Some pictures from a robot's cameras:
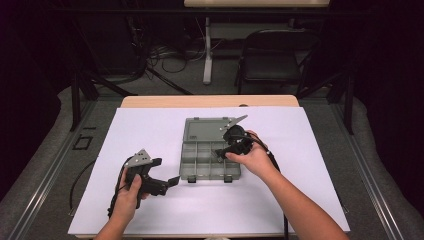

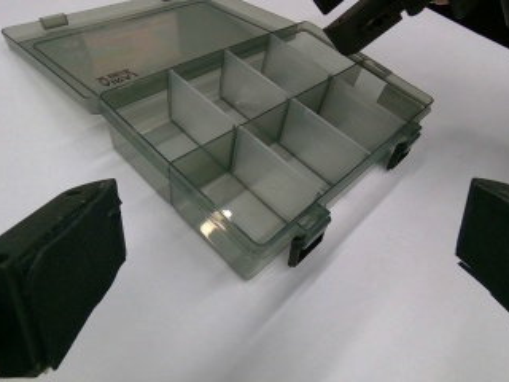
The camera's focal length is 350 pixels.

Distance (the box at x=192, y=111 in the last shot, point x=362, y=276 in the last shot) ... 0.145m
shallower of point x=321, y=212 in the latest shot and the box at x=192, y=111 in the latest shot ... point x=321, y=212 in the latest shot
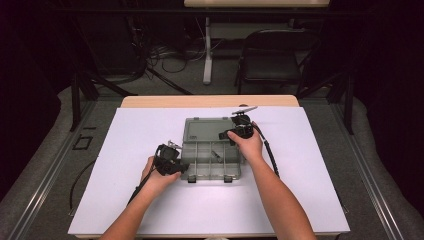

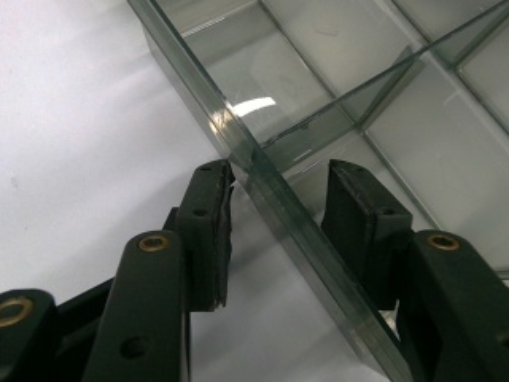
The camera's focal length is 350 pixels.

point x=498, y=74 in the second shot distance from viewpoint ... 0.404m
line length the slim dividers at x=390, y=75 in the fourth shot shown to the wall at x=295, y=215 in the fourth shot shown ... 0.044m
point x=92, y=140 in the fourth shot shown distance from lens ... 0.112m
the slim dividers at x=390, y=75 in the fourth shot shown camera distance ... 0.084m
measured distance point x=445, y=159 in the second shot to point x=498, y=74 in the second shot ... 0.218m
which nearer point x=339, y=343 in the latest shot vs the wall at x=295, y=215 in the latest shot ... the wall at x=295, y=215 in the latest shot
